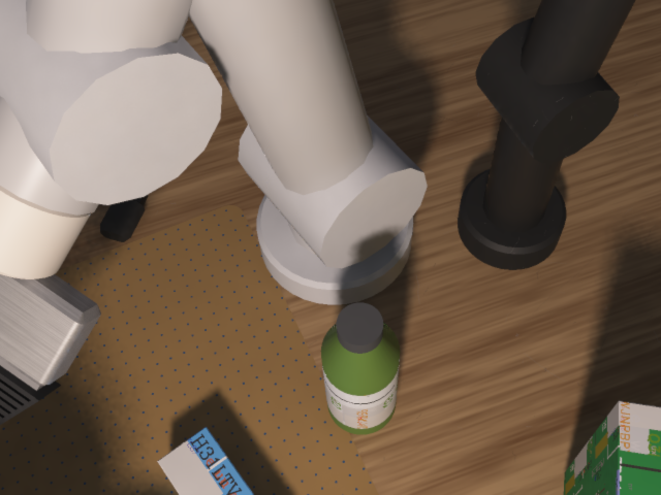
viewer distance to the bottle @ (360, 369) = 542 millimetres.
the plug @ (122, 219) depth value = 725 millimetres.
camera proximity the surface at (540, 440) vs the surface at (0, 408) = The surface at (0, 408).
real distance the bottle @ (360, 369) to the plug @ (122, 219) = 291 millimetres.
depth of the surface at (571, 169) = 755 millimetres.
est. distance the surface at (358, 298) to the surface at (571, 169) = 238 millimetres.
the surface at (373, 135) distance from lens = 606 millimetres.
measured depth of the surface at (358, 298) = 687 millimetres.
